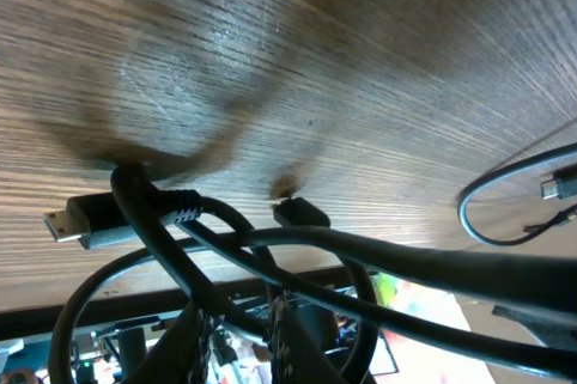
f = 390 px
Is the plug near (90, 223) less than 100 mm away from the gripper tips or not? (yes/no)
Yes.
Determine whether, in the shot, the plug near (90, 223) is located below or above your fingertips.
Above.
